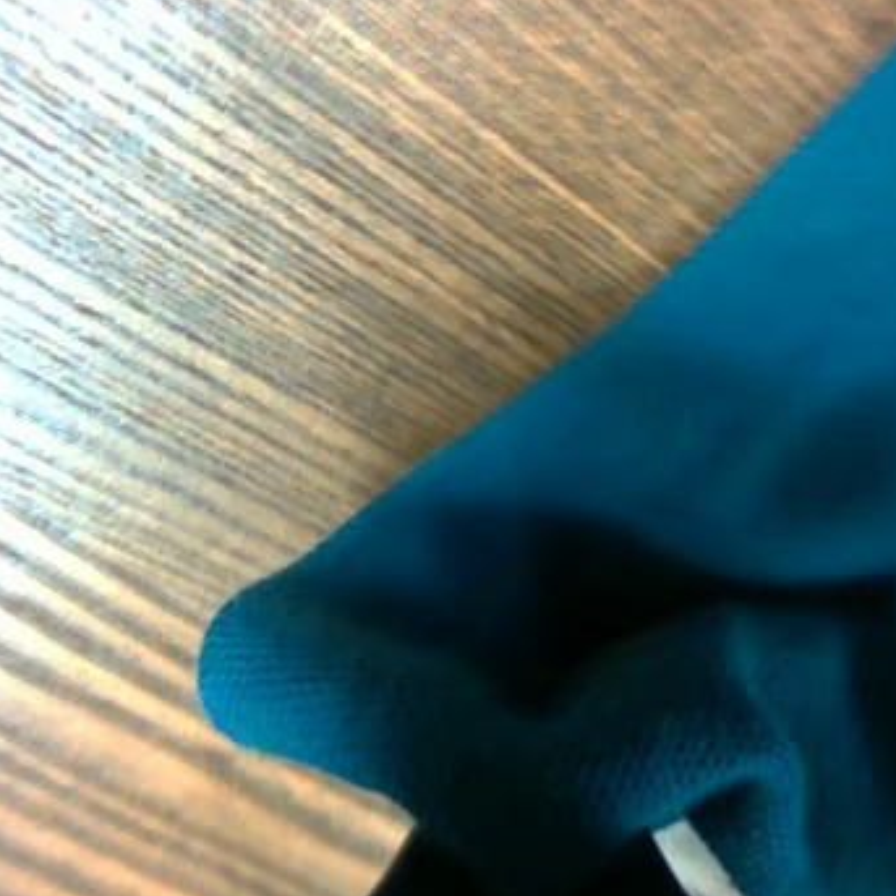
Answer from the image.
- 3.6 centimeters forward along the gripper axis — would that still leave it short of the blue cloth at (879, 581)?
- no
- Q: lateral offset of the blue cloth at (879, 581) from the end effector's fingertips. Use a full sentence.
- To be in line with the blue cloth at (879, 581), the fingertips should slide 4.4 centimeters right.
